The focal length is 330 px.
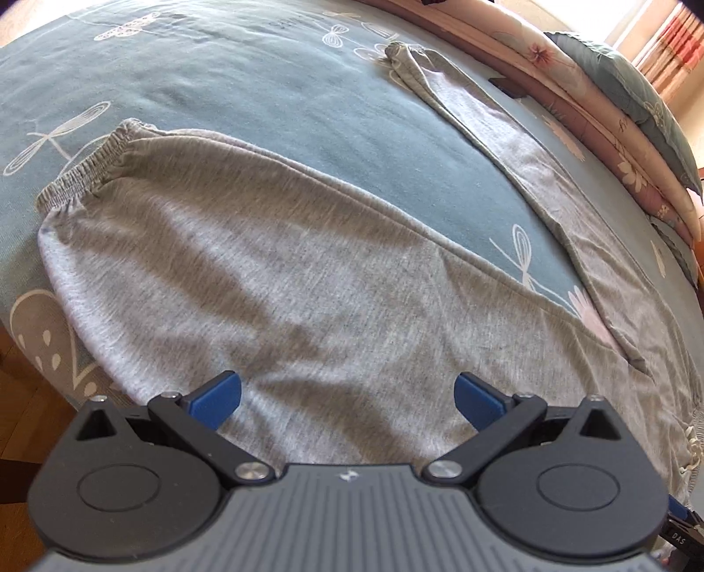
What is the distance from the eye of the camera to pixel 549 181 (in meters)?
0.391

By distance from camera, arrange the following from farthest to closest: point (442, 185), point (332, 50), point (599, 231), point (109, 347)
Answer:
point (599, 231) → point (332, 50) → point (442, 185) → point (109, 347)

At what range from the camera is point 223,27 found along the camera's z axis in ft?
1.065

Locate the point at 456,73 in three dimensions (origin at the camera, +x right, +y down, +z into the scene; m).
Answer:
(0.183, -0.376, 0.436)

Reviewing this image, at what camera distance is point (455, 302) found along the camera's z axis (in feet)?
0.709

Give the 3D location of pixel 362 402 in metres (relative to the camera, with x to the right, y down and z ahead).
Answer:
(0.008, 0.054, 0.164)

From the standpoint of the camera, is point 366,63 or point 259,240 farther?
point 366,63

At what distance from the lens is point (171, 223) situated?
0.548 ft

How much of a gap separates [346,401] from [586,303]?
297mm

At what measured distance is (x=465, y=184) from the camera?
289 millimetres

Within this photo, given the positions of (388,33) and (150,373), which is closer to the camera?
(150,373)

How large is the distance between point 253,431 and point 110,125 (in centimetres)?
26.4

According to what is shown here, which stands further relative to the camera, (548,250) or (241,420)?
(548,250)

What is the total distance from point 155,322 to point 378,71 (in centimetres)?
41.3

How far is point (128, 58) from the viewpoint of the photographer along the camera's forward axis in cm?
24.1

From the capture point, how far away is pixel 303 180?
0.203 m

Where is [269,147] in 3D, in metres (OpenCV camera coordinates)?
(-0.061, -0.116, 0.232)

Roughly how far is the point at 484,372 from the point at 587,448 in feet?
0.486

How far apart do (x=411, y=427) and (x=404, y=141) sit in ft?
0.840

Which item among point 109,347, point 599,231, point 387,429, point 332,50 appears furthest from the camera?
point 599,231

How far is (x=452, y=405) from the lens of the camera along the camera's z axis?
0.597 feet

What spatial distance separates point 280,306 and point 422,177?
7.02 inches

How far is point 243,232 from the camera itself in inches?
7.35
